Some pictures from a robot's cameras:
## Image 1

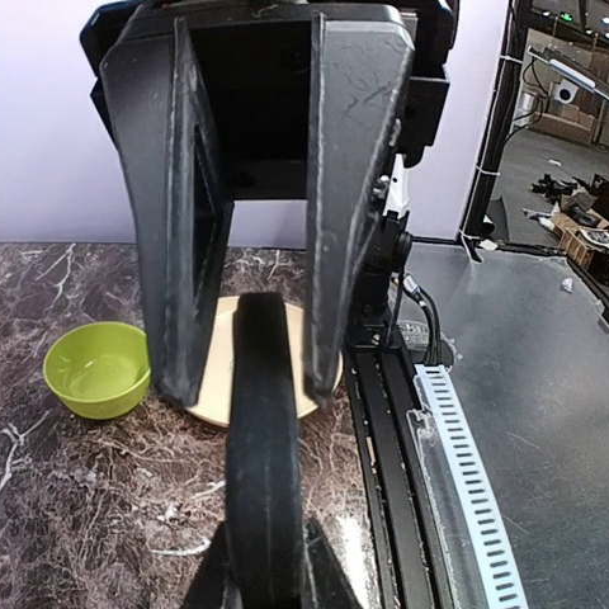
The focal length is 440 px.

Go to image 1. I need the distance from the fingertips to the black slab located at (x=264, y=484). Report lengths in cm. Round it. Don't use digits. four centimetres
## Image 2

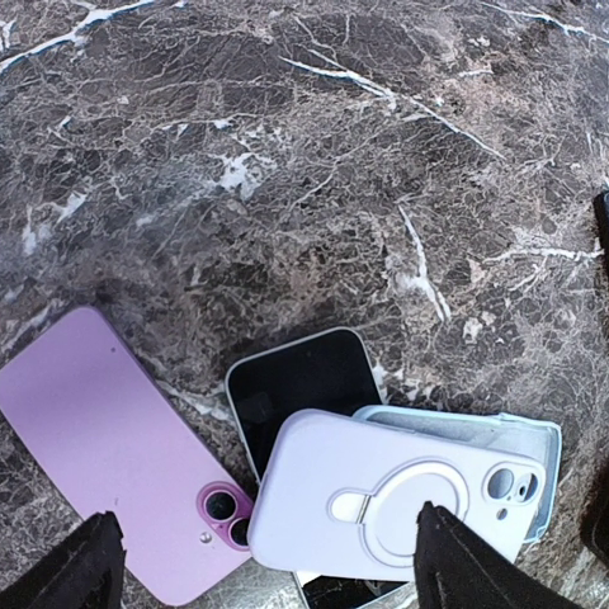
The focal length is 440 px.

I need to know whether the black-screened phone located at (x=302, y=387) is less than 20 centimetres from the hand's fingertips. yes
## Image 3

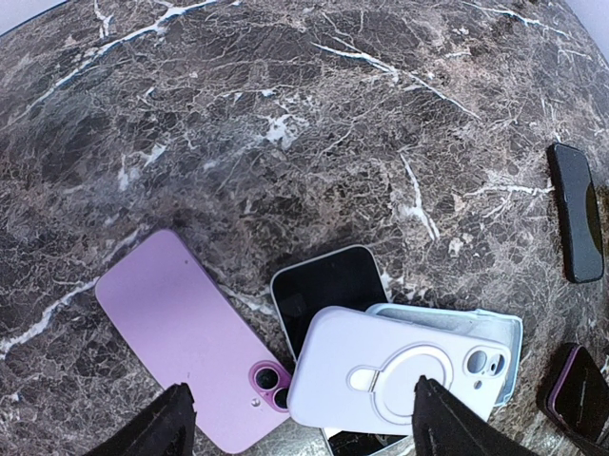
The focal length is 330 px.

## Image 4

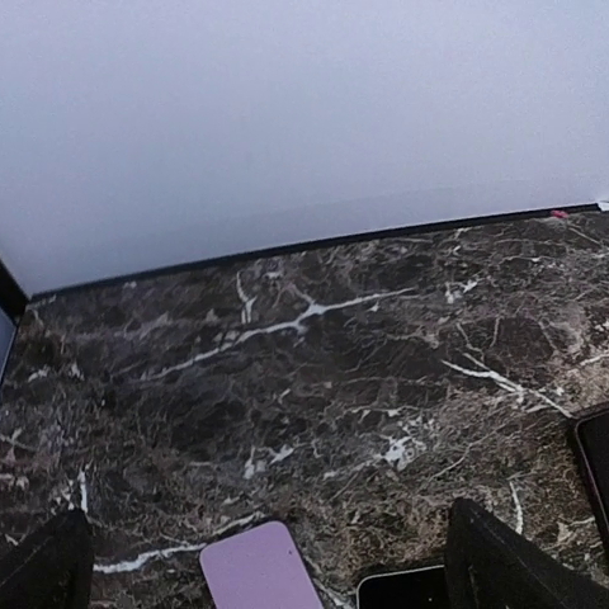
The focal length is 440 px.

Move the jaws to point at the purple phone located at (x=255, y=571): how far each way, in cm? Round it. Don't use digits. left by one centimetre, down by nineteen centimetres
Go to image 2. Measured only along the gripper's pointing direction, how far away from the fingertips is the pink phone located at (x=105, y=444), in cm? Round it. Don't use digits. eight centimetres
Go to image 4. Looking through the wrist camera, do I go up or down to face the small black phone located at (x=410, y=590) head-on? down
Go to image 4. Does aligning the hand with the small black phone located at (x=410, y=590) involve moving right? yes
